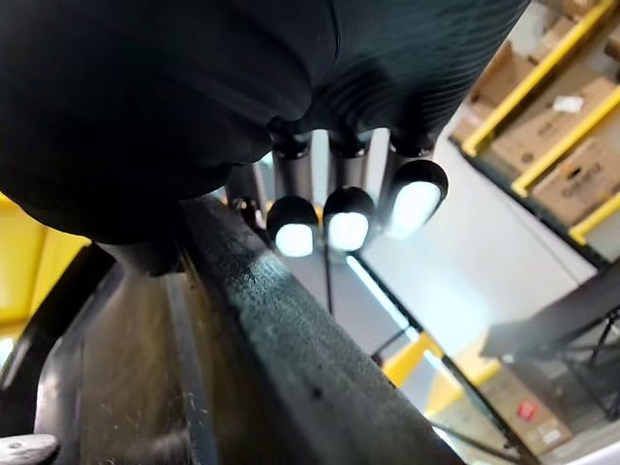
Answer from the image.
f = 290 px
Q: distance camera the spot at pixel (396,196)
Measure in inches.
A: 4 in
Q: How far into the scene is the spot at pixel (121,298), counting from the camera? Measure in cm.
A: 15 cm
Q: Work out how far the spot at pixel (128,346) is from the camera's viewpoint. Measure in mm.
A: 126 mm
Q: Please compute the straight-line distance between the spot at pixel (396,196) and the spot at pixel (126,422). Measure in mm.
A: 135 mm
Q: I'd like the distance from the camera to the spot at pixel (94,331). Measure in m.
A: 0.16 m
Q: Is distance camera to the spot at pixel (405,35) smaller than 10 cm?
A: Yes
